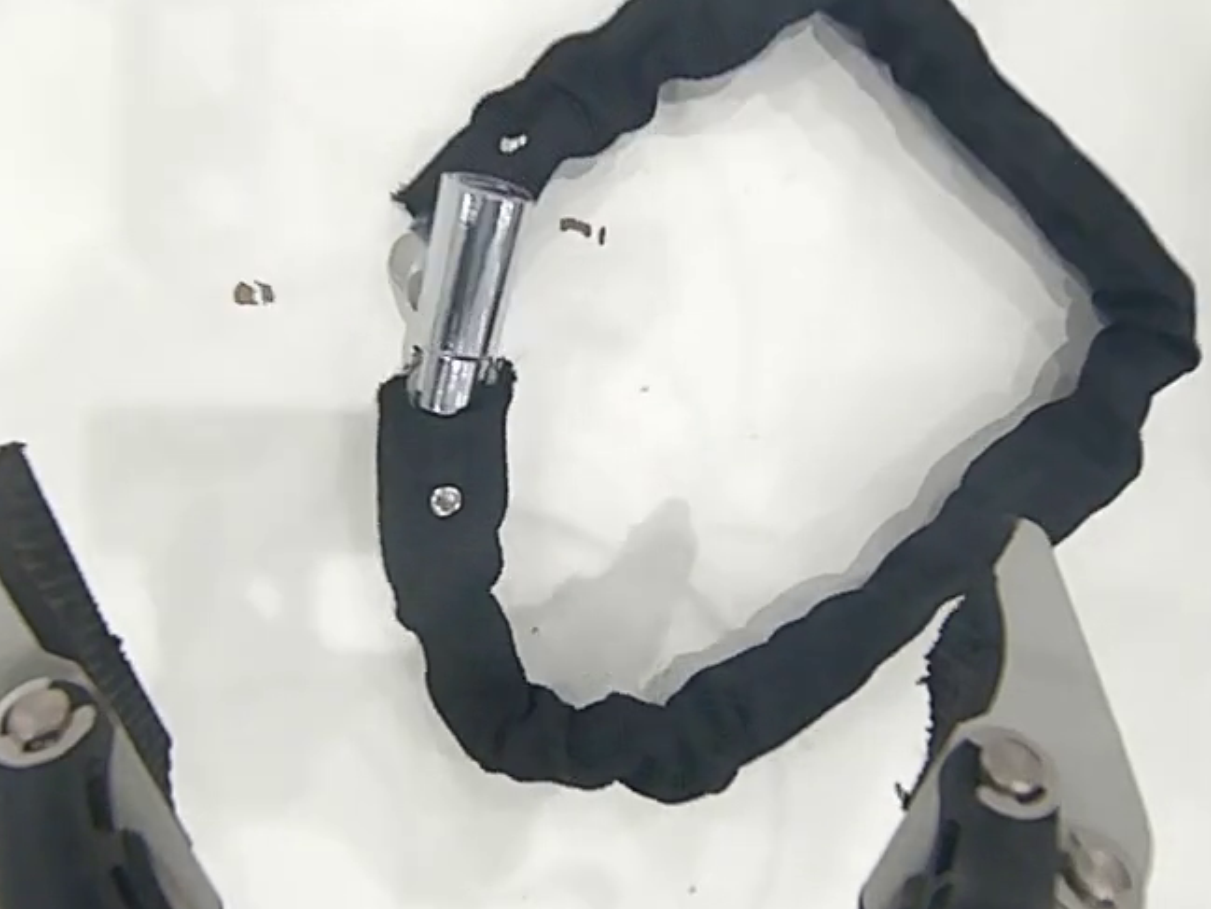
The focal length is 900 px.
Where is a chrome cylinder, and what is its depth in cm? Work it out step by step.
Pixel: (478, 213)
Edge pixels: (439, 412), (485, 178)
Size in pixels = √((485 - 439)² + (412 - 178)²) = 238 px
Real size ≈ 4.8 cm
Distance = focal length × real size / size in pixels = 900 × 4.8 / 238 = 18.2 cm
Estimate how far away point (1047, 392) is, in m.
0.24
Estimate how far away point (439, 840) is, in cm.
21.4
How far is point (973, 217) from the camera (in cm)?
23.6
